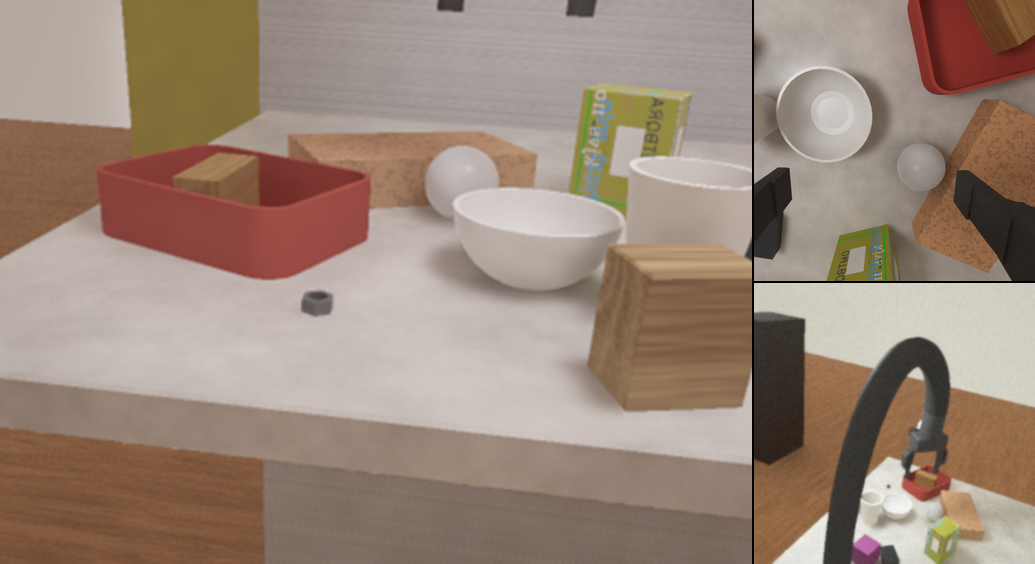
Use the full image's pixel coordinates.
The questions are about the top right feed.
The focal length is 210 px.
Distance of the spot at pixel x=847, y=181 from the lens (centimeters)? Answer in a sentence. The spot at pixel x=847, y=181 sits 28.0 cm from the camera.
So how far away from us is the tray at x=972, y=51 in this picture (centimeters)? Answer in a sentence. The estimated depth of the tray at x=972, y=51 from the camera is 25.2 cm.
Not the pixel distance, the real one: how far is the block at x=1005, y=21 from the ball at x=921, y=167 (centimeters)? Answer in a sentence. Measured in 3D, the distance from the block at x=1005, y=21 to the ball at x=921, y=167 is 16.1 cm.
